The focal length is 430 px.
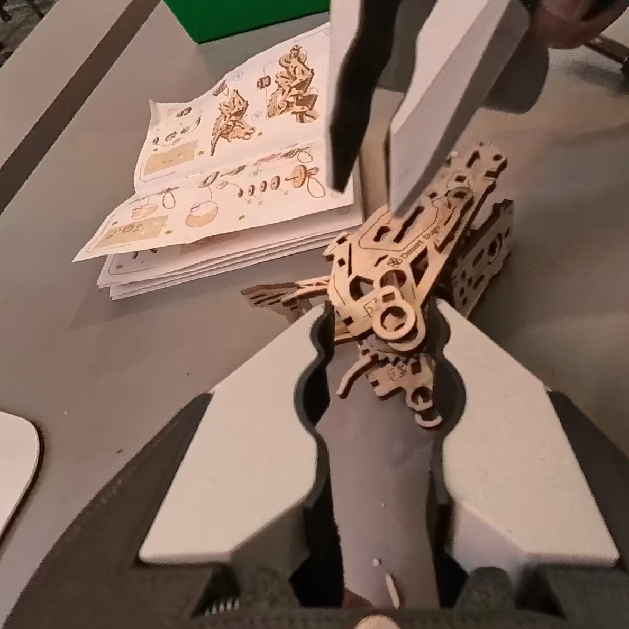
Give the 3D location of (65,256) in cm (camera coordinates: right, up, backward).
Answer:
(-16.4, 3.6, -33.0)

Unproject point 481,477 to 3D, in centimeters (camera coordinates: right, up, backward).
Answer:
(2.9, -2.8, -6.7)

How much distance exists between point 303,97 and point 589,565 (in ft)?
0.998

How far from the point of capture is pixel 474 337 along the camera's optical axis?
106 millimetres

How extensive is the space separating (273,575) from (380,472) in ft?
0.387

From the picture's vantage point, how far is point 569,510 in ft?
0.196

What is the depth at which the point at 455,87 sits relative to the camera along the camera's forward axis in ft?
0.392

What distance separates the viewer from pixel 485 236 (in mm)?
160

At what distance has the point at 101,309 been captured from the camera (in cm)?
28.7

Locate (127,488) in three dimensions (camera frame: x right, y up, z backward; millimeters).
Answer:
(-30, -30, -76)

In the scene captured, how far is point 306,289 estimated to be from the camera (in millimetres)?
170

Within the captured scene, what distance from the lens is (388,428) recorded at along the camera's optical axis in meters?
0.175

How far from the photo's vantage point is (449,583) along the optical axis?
137 mm

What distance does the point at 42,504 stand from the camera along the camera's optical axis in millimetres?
230
